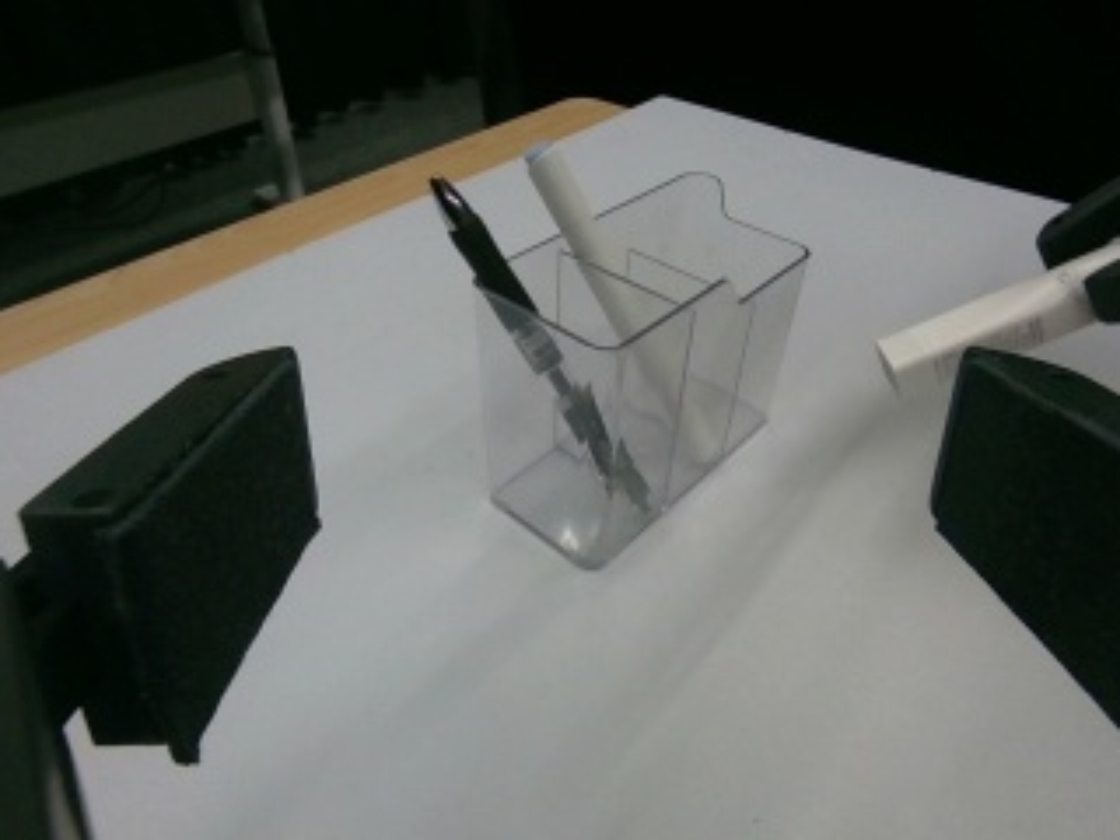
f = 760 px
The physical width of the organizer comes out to 0.148 m.
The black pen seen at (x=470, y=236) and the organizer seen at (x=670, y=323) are 0.068 m apart.
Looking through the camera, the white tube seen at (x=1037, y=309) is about 0.265 m away.
